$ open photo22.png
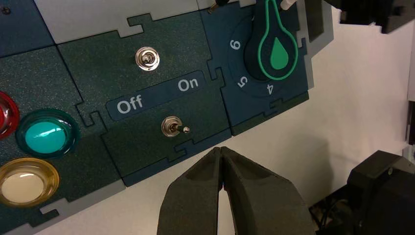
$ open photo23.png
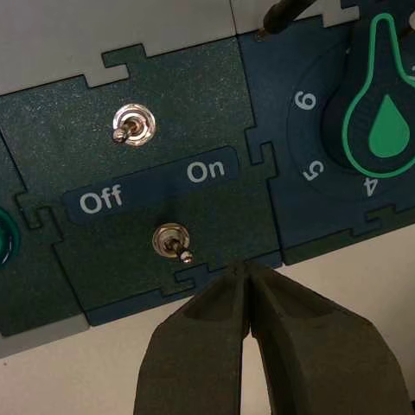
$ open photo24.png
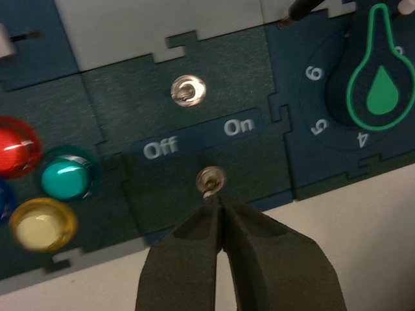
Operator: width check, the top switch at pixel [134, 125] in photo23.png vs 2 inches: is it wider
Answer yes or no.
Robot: No
